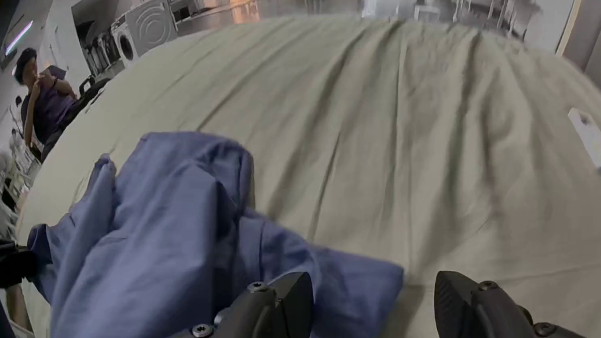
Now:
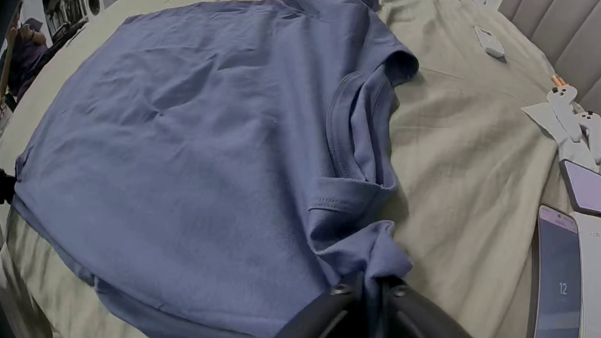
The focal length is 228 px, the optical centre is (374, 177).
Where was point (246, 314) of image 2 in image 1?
out of view
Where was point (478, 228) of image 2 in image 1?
out of view
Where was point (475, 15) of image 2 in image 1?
[556, 80]
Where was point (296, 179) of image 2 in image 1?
out of view
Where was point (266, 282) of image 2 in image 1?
out of view
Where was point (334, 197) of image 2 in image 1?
out of view
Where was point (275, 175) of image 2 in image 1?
out of view
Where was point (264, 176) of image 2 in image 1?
out of view
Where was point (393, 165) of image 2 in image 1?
out of view
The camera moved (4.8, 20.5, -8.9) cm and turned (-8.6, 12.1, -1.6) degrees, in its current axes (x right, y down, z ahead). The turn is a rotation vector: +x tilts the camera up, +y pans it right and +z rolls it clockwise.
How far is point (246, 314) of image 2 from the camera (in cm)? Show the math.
Match in image 1: out of view, so can't triangulate
Depth ≈ 9.8 cm
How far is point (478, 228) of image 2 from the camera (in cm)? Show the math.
Match in image 1: out of view, so can't triangulate
Depth ≈ 17.1 cm
